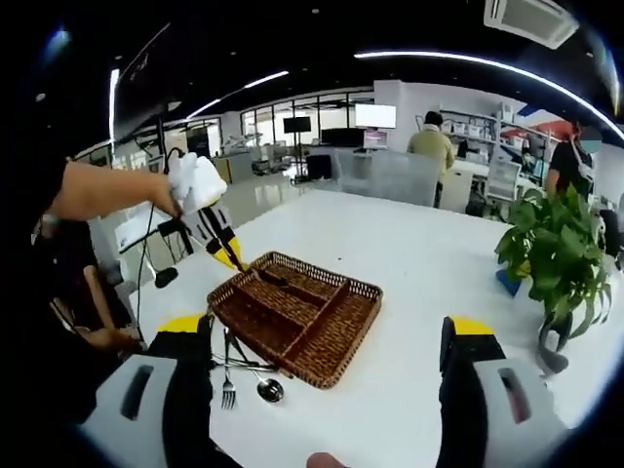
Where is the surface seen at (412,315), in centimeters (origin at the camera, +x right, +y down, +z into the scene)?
(21.3, 21.0, 42.8)

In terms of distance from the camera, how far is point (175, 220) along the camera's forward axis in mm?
262

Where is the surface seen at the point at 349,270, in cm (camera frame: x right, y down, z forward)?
(7.8, 13.0, 61.1)

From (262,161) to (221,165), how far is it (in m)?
1.229

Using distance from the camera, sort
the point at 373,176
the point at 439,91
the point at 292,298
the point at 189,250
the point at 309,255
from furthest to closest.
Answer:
1. the point at 439,91
2. the point at 373,176
3. the point at 189,250
4. the point at 309,255
5. the point at 292,298

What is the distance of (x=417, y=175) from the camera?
43.30 inches

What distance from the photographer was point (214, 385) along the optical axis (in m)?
0.264

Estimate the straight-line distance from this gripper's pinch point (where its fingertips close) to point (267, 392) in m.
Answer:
0.279

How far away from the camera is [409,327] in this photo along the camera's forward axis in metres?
0.398

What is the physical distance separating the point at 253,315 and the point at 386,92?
5.654 metres

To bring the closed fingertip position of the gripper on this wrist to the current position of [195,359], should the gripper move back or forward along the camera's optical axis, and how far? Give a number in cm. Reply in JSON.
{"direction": "back", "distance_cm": 6.7}

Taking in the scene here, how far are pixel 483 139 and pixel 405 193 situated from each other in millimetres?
4274

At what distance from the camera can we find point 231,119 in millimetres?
5771

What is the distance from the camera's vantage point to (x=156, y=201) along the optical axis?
258mm

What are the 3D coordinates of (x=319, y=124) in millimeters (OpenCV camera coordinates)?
(-131, -3065, 5598)

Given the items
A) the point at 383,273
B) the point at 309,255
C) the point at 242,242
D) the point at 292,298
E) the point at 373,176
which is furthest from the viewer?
the point at 373,176

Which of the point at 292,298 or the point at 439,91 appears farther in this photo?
the point at 439,91

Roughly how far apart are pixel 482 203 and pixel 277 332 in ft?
10.434

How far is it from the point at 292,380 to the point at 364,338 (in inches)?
6.78

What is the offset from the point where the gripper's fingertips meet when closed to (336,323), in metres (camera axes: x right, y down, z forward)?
(0.018, 0.156, 0.292)

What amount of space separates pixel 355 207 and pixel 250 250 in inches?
23.42

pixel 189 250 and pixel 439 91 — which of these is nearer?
pixel 189 250

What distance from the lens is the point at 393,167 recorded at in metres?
1.184

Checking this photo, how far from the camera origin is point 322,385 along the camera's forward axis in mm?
274

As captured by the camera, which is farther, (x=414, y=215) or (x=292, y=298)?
(x=414, y=215)

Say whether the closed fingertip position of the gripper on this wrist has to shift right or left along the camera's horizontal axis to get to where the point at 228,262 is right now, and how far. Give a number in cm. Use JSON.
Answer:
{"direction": "left", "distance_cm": 17.7}

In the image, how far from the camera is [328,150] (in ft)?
15.022
